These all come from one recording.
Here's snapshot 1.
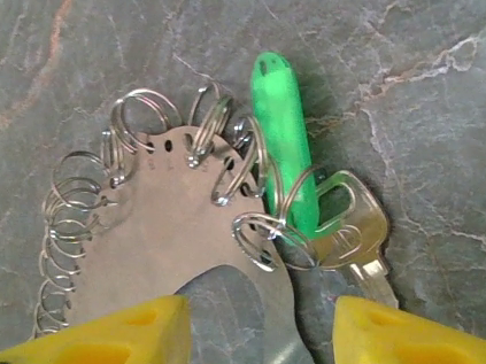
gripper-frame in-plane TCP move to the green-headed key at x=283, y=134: 0.5cm to the right; 2.8cm up.
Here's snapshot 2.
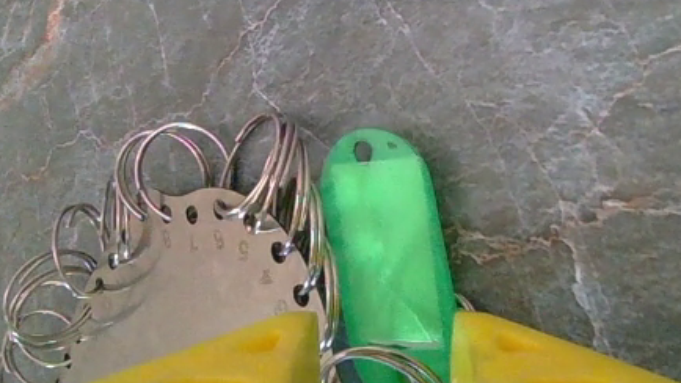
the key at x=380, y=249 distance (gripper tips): 1.6cm.
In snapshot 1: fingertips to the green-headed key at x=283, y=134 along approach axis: 3.0cm.
